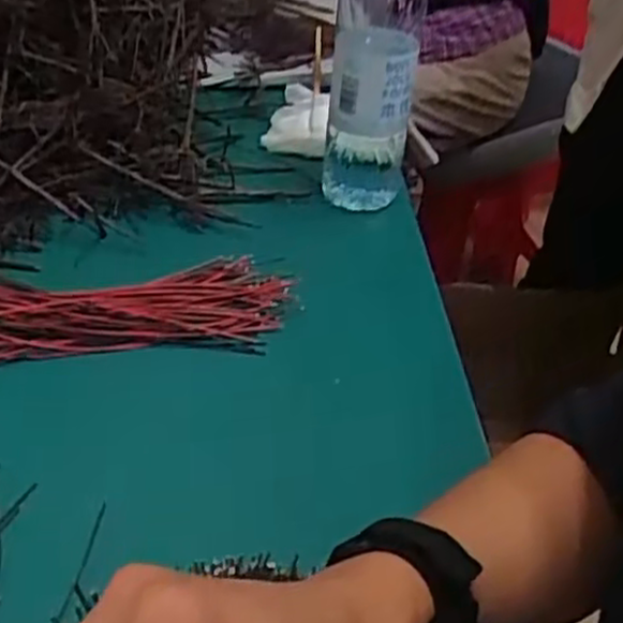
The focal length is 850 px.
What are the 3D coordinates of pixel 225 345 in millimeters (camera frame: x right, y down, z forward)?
(-58, 23, 571)

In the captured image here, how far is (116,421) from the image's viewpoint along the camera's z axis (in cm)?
51.8

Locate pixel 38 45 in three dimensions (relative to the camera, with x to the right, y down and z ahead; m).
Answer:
(-0.219, -0.213, 0.684)

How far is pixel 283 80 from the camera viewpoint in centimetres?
91.9

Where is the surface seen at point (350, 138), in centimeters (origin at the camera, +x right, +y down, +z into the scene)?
(3.0, -13.5, 67.5)

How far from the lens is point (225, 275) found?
61.0 cm

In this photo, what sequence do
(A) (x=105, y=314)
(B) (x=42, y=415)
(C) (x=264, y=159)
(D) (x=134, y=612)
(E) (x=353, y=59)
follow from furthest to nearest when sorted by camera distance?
(C) (x=264, y=159) > (E) (x=353, y=59) > (A) (x=105, y=314) > (B) (x=42, y=415) > (D) (x=134, y=612)

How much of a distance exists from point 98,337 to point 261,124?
36.6cm

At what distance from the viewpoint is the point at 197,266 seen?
629mm

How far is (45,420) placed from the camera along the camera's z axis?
1.649 ft

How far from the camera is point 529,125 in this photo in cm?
155.6

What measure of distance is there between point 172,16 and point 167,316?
0.39 meters

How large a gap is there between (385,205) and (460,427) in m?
0.22

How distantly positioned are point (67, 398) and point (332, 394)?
17.0cm

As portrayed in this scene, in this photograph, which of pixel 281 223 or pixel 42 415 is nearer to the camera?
pixel 42 415

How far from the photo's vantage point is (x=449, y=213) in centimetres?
156.5

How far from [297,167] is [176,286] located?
0.24m

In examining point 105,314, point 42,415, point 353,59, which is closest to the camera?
point 42,415

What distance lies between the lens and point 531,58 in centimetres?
152.9

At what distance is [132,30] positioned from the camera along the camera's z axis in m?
0.79

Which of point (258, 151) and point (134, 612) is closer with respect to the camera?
point (134, 612)

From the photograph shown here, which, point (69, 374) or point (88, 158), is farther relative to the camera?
point (88, 158)

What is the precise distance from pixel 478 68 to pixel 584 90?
0.46 m
